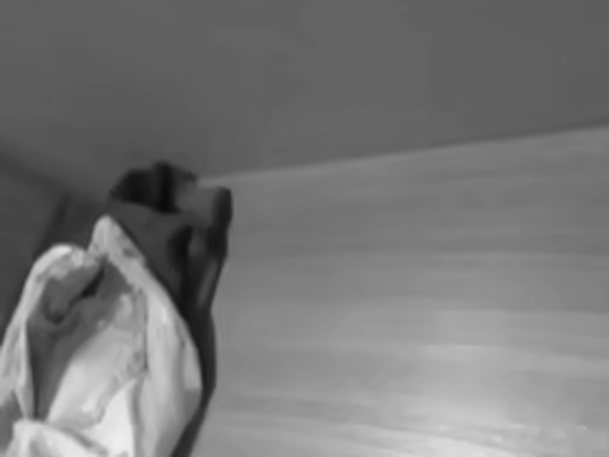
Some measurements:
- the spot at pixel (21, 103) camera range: 88.8 cm
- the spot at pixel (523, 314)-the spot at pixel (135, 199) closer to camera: The spot at pixel (523, 314)
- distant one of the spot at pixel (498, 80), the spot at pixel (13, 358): The spot at pixel (13, 358)
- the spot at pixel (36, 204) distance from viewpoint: 118.1 cm
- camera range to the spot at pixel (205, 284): 78.6 cm
